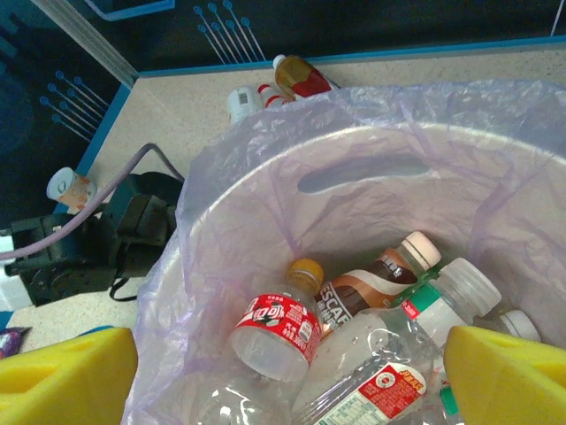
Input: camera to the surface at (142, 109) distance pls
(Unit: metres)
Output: The distance between the lens and the surface at (142, 109) is 0.831 metres.
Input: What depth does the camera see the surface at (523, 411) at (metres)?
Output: The distance from the camera to the surface at (523, 411) is 0.064 metres.
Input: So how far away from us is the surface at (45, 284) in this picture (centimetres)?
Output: Measured from the camera, the surface at (45, 284) is 28.0 centimetres away.
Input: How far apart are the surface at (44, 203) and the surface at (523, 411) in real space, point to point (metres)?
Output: Measured point to point, the surface at (44, 203) and the surface at (523, 411) are 0.959 metres apart.
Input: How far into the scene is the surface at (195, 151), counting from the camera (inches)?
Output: The surface at (195, 151) lies at roughly 27.4 inches from the camera.
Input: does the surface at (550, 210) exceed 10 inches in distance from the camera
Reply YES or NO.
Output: NO
